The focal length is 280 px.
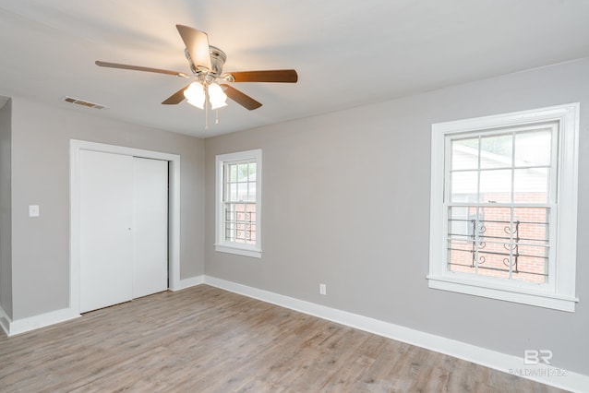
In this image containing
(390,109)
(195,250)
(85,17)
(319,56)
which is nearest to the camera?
(85,17)

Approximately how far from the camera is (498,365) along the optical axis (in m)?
2.38

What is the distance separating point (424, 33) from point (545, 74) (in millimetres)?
1269

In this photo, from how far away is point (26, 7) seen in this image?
155 cm

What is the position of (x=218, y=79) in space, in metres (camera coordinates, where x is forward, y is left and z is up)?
(2.14, 0.59, 0.90)

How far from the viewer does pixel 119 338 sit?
291 cm

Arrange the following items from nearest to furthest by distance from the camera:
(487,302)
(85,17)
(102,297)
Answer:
(85,17) < (487,302) < (102,297)

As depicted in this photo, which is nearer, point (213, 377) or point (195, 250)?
point (213, 377)

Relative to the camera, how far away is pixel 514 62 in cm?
216

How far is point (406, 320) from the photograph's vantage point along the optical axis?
2859mm

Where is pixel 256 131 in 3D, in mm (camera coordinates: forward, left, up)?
(4182, 576, 981)

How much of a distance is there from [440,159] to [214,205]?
3.48 meters

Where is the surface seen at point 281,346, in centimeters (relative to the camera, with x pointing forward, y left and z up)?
(279, 13, -150)

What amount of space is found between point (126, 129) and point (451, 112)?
4.03 meters

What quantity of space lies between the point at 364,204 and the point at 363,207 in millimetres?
34

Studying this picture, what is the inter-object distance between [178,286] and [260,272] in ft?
4.81

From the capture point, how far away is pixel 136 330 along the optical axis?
3083mm

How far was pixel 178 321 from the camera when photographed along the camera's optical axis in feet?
10.9

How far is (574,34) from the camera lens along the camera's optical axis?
1.81m

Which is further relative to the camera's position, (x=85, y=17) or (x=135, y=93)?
(x=135, y=93)

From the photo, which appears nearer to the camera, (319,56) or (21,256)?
(319,56)

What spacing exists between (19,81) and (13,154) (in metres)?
0.90

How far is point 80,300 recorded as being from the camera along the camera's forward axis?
11.4 ft
